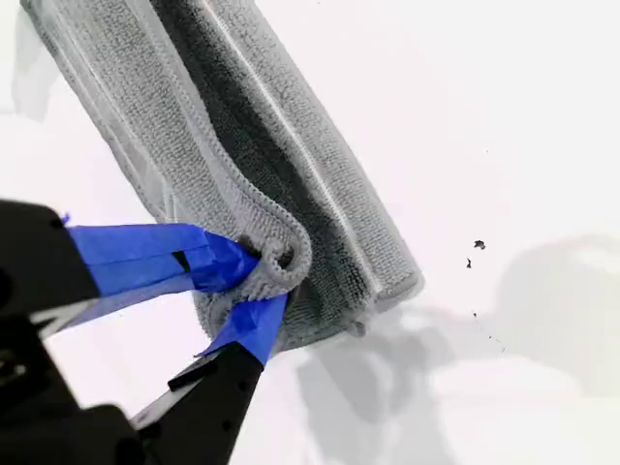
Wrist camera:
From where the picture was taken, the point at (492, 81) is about 15 cm away.
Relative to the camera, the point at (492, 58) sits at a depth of 15 cm.
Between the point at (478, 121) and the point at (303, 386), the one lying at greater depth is the point at (303, 386).
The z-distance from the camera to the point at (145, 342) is 24 cm.
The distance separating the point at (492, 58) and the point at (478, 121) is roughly 2 cm.
